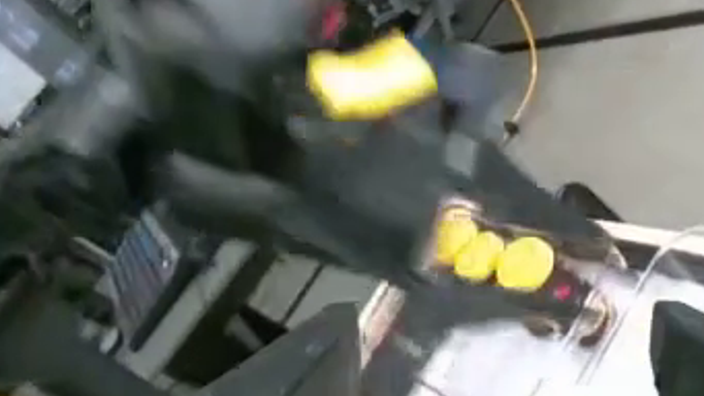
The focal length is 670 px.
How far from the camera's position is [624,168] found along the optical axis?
201.1cm

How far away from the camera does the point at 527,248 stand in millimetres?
532

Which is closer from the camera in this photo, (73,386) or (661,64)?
(73,386)

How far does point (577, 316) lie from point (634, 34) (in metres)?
2.20

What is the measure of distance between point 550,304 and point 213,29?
372 millimetres

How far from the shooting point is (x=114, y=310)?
1185 millimetres

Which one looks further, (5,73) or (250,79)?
(5,73)

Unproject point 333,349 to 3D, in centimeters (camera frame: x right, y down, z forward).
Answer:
(-0.2, 2.0, 8.8)

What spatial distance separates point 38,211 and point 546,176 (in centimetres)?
214.1

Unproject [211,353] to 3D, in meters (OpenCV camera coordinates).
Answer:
(-0.195, 0.223, 0.992)

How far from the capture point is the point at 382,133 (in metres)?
0.27

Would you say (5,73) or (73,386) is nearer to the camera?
(73,386)

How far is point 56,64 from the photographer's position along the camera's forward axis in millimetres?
1087

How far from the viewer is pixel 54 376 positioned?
1.713 ft

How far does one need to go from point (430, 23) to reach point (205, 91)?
3405mm

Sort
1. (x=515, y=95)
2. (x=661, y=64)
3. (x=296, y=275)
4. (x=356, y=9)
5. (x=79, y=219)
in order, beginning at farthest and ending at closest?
(x=296, y=275), (x=515, y=95), (x=356, y=9), (x=661, y=64), (x=79, y=219)

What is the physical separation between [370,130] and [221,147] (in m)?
0.06

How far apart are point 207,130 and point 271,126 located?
1.02 inches

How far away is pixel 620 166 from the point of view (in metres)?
2.03

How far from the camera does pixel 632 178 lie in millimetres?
1944

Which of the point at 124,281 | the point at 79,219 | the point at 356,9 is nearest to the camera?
the point at 79,219

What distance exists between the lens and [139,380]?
589 millimetres

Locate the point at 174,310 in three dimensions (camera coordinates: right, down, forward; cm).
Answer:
(-25.4, 16.5, 102.7)
